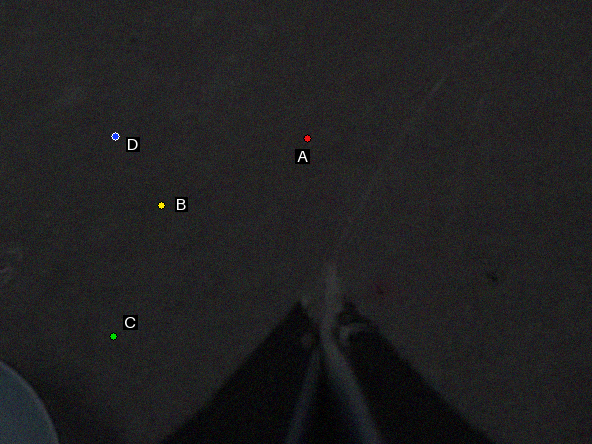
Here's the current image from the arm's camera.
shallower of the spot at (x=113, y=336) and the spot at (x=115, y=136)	spot at (x=113, y=336)
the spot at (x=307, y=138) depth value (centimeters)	39.9
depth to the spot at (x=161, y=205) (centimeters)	38.8
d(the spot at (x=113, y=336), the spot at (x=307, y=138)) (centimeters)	12.0
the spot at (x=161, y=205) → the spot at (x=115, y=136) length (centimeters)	7.0
